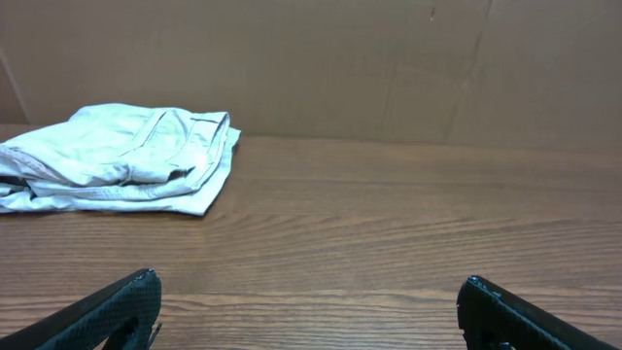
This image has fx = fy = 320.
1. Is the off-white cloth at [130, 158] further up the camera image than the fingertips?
Yes.
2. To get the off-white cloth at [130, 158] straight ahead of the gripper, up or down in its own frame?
Move down.
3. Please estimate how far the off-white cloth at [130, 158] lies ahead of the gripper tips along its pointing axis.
306 mm or so.
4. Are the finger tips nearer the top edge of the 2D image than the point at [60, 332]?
Yes.
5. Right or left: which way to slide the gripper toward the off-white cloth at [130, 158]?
Left, no doubt.
